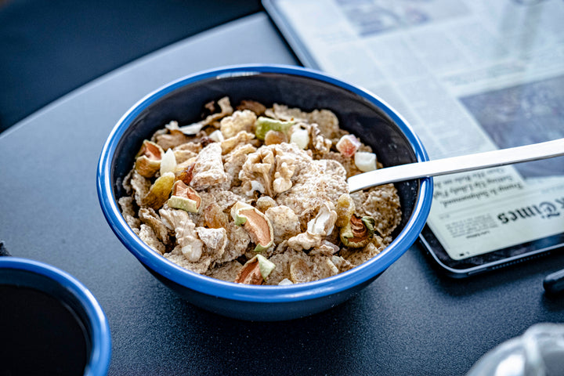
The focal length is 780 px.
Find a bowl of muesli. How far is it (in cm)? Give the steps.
Pixel: (262, 189)
Edge pixels: (97, 178), (431, 199)
Apparent span = sqrt((431 - 97)**2 + (199 - 178)**2) = 335 px
True span ~ 15.3 cm
Distance from the camera = focal length * true span / apparent span = 780 * 15.3 / 335 = 35.6 cm
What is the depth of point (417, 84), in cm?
48.2
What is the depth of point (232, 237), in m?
0.342
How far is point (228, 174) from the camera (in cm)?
36.3
